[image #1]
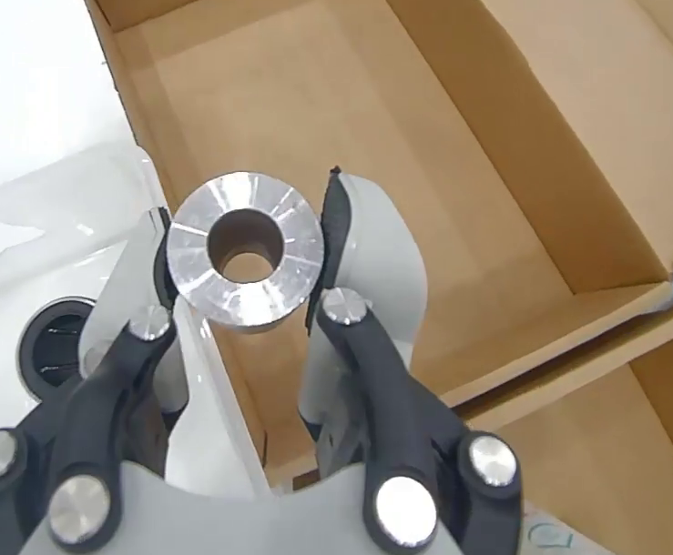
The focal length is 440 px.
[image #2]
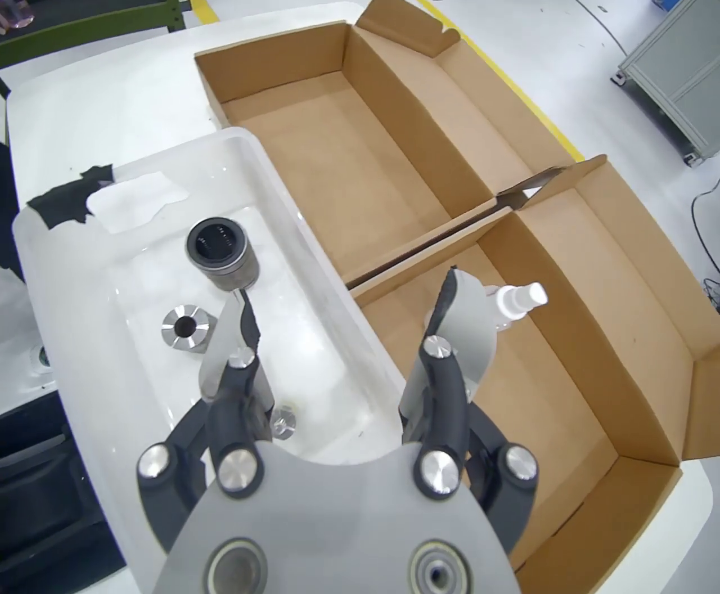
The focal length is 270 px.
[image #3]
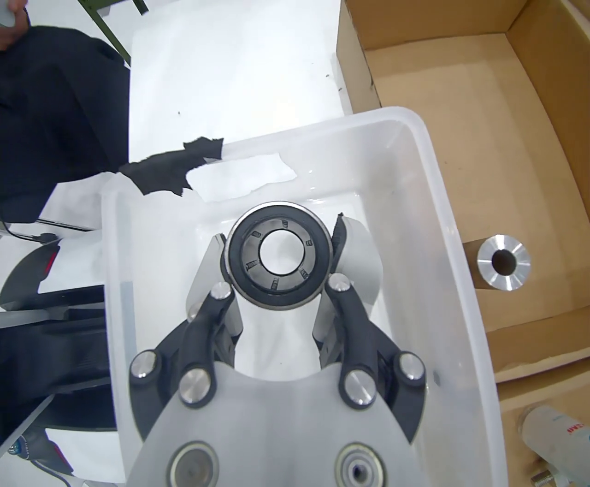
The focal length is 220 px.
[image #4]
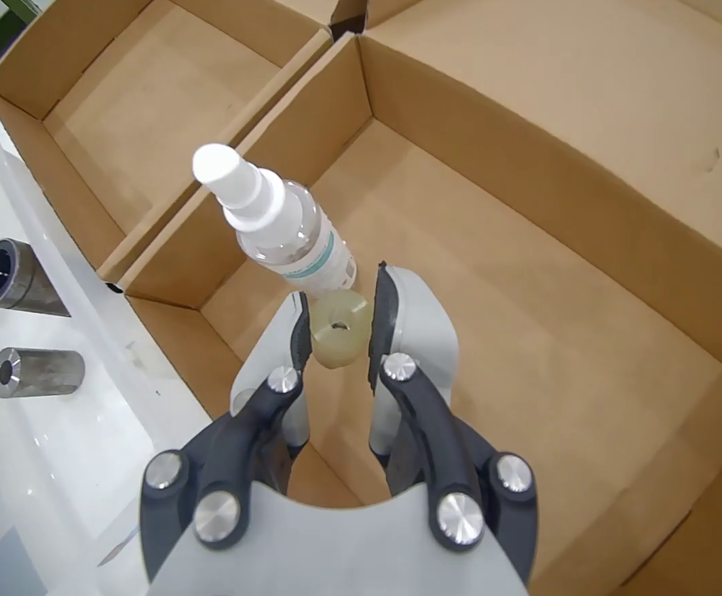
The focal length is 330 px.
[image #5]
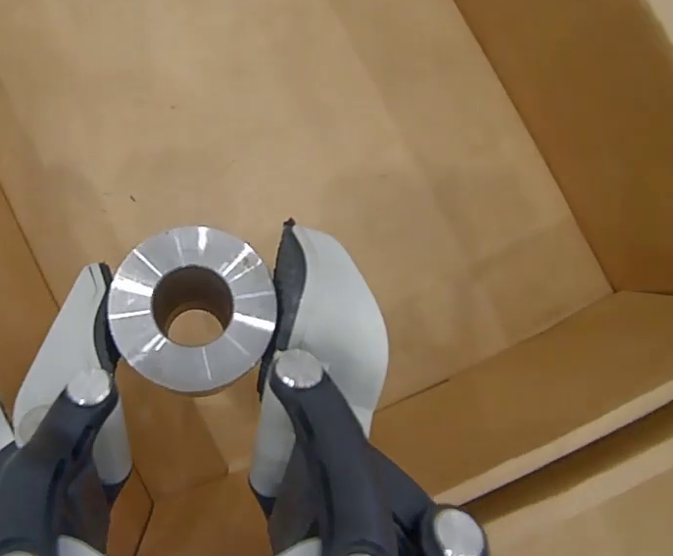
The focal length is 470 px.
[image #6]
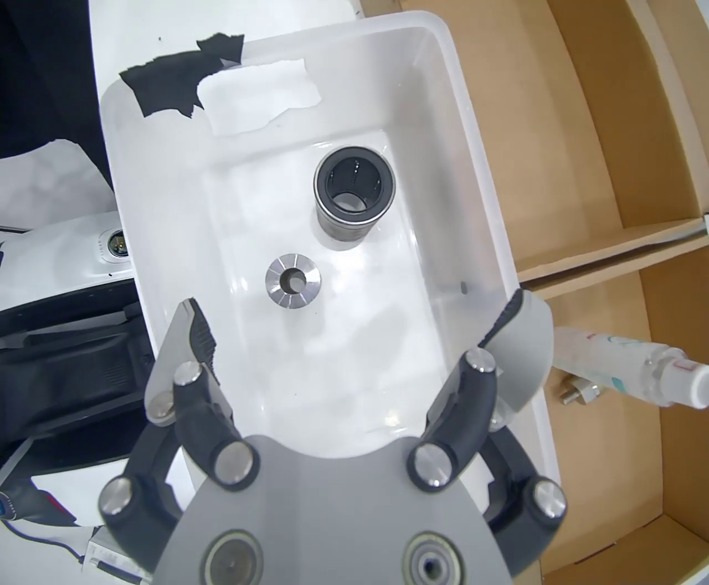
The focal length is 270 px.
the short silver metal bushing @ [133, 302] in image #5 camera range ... 10.0 cm
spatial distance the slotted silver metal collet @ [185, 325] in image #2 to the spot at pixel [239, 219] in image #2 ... 13.8 cm
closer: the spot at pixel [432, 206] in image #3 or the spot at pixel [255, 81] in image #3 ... the spot at pixel [432, 206] in image #3
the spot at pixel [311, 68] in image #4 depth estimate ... 18.6 cm
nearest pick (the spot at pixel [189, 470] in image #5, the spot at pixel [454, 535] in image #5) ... the spot at pixel [454, 535] in image #5
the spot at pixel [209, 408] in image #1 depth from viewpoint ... 26.0 cm
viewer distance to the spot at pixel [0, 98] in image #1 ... 27.1 cm
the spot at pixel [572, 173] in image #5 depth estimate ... 19.2 cm
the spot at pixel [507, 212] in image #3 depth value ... 18.6 cm
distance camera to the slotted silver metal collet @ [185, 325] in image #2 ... 22.8 cm
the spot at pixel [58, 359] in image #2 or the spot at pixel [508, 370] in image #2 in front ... the spot at pixel [58, 359] in image #2
